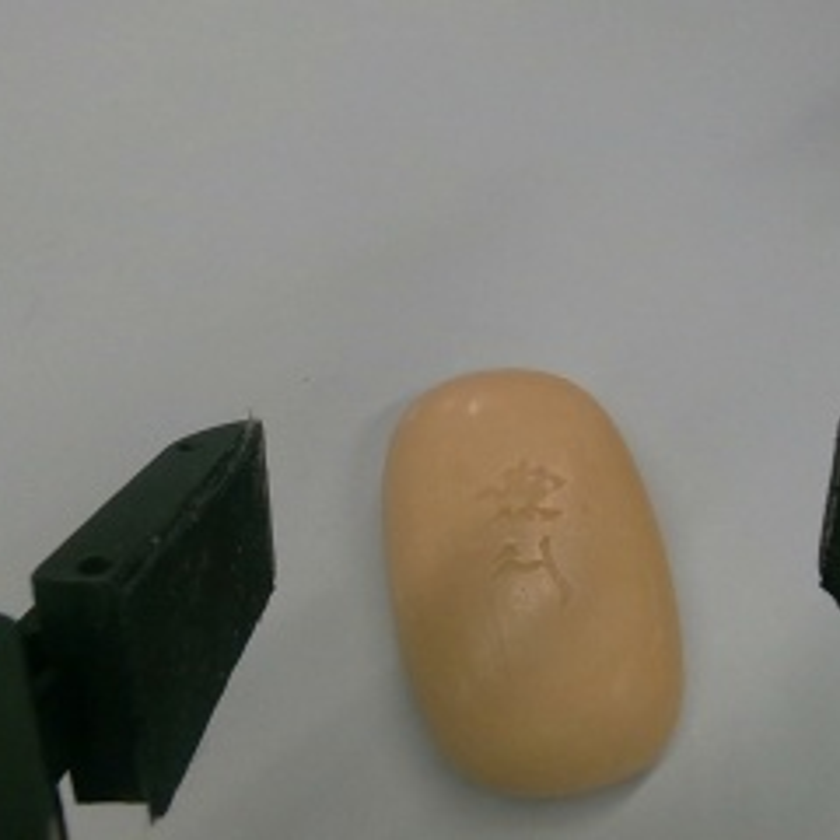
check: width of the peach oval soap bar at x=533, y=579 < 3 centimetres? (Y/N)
N.
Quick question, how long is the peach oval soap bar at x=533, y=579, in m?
It comes to about 0.088 metres.
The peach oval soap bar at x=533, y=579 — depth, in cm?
It's roughly 14.5 centimetres from the lens.
